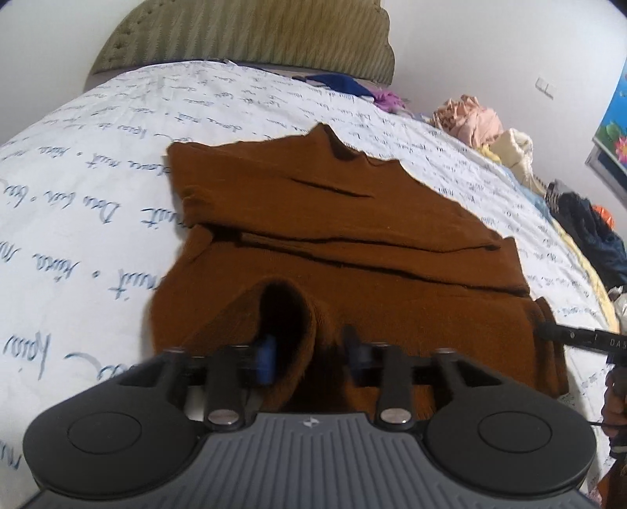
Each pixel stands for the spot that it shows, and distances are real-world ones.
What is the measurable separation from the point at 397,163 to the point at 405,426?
17.88 inches

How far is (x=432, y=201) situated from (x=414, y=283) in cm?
20.9

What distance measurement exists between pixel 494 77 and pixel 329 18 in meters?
1.382

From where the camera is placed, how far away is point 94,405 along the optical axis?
0.172 ft

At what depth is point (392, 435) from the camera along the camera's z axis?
5.3 cm

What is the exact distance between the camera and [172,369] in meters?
0.075

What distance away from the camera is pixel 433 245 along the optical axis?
30.2 cm

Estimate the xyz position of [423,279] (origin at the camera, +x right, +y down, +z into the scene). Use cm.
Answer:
(10.6, 1.8, 26.1)

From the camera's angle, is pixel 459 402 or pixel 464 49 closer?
pixel 459 402

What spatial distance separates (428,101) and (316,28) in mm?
1269

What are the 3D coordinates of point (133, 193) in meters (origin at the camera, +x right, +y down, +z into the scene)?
(-0.154, -0.058, 0.217)

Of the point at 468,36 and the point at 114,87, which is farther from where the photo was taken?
the point at 468,36

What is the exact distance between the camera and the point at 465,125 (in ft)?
3.045

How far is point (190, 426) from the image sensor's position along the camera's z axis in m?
0.054

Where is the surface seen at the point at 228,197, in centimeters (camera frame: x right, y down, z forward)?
(-6.7, -5.2, 23.3)

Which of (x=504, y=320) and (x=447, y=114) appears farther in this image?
(x=447, y=114)

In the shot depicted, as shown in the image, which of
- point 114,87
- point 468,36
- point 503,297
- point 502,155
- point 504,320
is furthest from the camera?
point 468,36

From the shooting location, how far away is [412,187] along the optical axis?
0.414m

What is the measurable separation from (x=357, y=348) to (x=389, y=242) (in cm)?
19.0

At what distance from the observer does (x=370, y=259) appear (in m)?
0.249

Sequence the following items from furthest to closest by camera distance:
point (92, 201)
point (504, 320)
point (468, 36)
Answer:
point (468, 36) > point (504, 320) > point (92, 201)

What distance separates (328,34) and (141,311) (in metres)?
1.629

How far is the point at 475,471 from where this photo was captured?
39 millimetres
